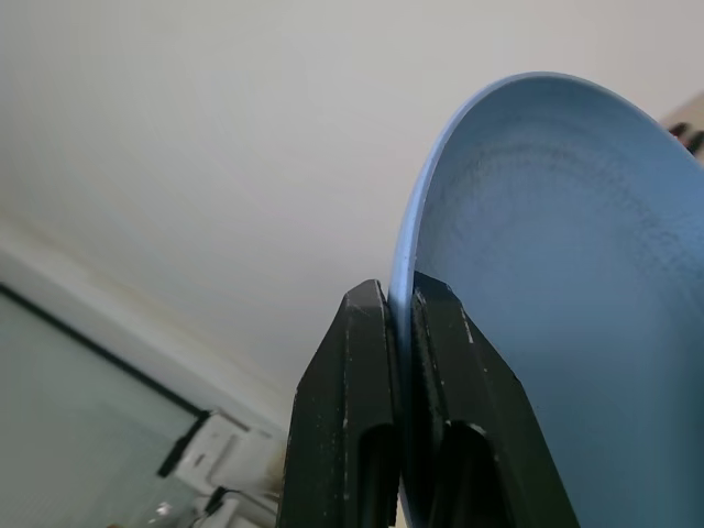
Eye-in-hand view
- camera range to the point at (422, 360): 0.068 meters.
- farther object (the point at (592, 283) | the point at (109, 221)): The point at (109, 221).
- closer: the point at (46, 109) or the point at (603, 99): The point at (603, 99).
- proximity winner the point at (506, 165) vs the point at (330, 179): The point at (506, 165).
